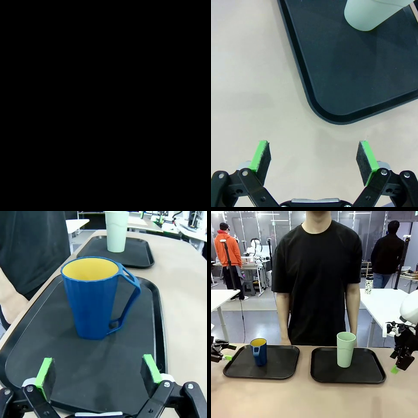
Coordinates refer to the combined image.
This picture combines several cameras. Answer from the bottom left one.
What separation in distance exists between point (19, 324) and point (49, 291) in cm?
12.3

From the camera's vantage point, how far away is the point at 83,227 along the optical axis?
420.2 cm

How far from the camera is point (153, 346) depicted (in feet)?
0.81

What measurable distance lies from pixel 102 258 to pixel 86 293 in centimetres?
6.9

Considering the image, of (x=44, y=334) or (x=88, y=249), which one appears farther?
(x=88, y=249)

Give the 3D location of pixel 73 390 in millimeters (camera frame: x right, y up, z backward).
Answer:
(-40, -102, -190)

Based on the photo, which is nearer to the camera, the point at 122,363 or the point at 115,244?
the point at 122,363

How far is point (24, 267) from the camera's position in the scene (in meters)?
0.37

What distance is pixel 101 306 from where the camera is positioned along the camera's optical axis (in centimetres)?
20.6

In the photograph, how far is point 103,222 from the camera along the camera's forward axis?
396.2cm

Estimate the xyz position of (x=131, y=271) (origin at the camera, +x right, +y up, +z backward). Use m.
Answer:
(0.084, 0.130, -0.451)

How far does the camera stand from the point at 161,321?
10.86 inches

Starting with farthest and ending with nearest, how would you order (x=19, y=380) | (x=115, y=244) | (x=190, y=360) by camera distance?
(x=115, y=244)
(x=190, y=360)
(x=19, y=380)

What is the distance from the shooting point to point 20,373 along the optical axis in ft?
0.66

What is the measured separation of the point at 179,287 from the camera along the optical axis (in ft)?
1.30

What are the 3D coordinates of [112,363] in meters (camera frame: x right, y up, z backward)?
(0.014, -0.072, -0.223)

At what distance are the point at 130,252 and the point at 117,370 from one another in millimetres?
488

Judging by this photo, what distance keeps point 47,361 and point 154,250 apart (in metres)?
0.64

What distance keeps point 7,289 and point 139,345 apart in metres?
0.34

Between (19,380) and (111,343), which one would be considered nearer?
(19,380)

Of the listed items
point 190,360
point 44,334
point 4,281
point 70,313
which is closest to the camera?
point 190,360

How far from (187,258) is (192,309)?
0.38 m

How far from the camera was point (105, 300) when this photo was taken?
20.2 centimetres
